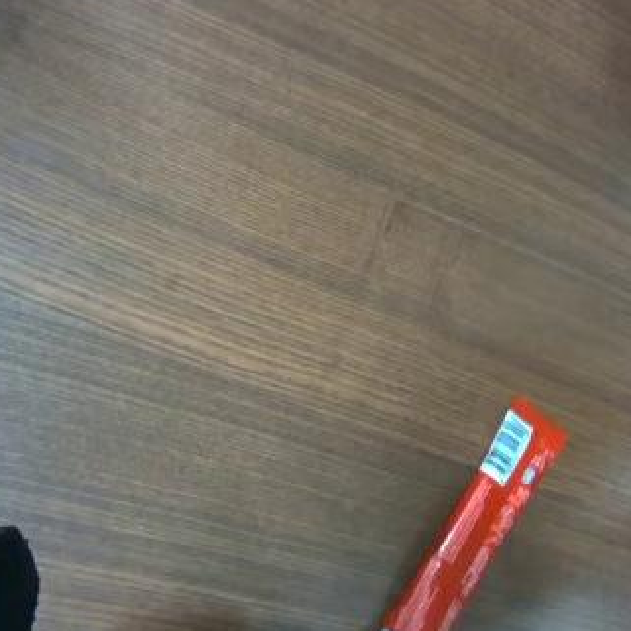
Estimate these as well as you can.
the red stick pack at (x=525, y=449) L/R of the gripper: Right.
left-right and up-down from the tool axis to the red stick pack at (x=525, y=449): Right by 8.2 centimetres; down by 11.3 centimetres.
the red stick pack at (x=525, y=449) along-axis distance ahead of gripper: 18.3 centimetres.
